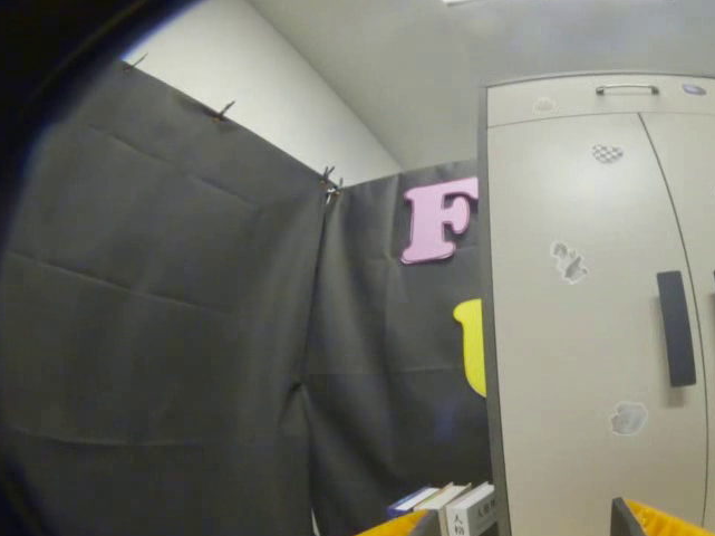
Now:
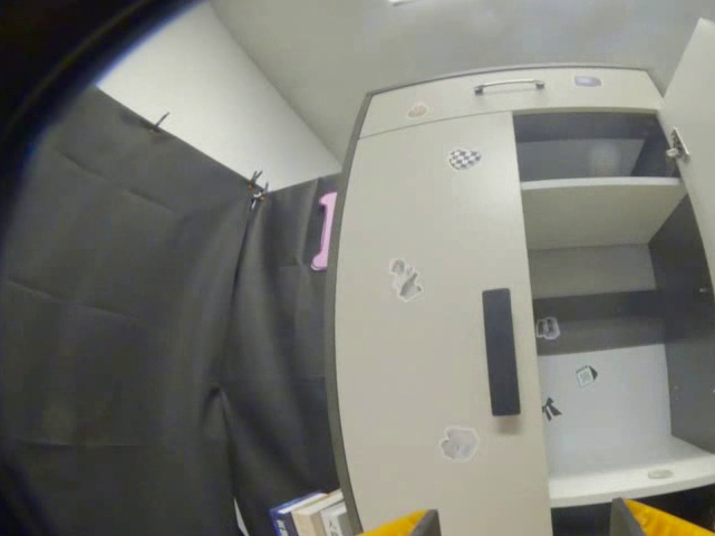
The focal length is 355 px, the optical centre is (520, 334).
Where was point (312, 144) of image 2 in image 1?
[372, 144]
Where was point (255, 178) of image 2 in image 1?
[328, 173]
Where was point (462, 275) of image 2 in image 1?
[626, 259]
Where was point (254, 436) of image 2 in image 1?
[338, 430]
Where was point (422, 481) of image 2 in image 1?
[589, 458]
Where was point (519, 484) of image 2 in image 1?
[690, 456]
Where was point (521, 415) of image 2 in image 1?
[695, 389]
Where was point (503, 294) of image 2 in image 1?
[676, 276]
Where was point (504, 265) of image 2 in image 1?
[664, 251]
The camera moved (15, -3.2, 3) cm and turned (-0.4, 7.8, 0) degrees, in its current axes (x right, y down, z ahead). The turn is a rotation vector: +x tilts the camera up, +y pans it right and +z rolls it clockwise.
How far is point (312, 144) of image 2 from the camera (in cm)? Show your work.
Match in image 1: (372, 144)
Lens distortion: too large to triangulate
Depth by eye ≈ 196.1 cm
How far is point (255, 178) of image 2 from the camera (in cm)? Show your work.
Match in image 1: (328, 173)
Lens distortion: too large to triangulate
Depth by eye ≈ 107.8 cm
